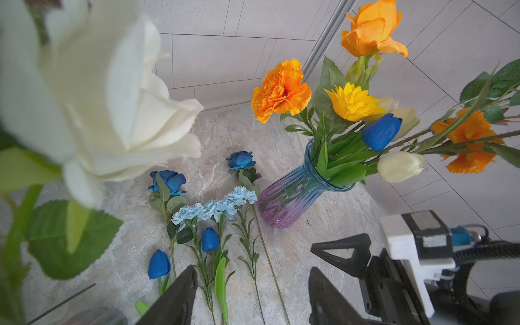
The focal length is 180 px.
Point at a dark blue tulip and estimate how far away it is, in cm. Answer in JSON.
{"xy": [378, 133], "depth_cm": 22.6}
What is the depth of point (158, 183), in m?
0.35
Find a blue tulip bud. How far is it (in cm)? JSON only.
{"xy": [210, 237], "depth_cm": 35.1}
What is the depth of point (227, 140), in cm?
52.6
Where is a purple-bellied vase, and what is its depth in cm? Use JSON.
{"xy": [291, 194], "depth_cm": 36.7}
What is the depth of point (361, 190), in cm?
62.7
